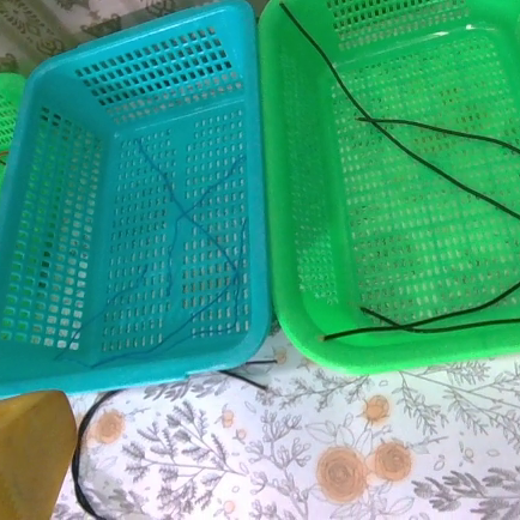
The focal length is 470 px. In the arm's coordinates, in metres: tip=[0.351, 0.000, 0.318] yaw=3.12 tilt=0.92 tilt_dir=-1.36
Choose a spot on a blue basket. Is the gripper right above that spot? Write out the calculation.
Blue basket: at (126, 273)
Spot straight below the gripper: (420, 443)
Error right in the image ≈ -0.281 m
Error up in the image ≈ 0.169 m
Image right, in the arm's axes = (cos(yaw), sin(yaw)) = (cos(3.12), sin(3.12)) = (-1.000, 0.022)
Image up, in the arm's axes = (-sin(yaw), cos(yaw)) = (-0.022, -1.000)
Move = error right × image right + error up × image up = -0.281 × (-1.000, 0.022) + 0.169 × (-0.022, -1.000) = (0.277, -0.175) m
Goal = tip + move = (0.351, 0.000) + (0.277, -0.175) = (0.628, -0.175) m
Distance to move = √(0.277² + (-0.175)²) = 0.328 m
Lined up (within 0.02 m)? 0.328 ≥ 0.02, so no
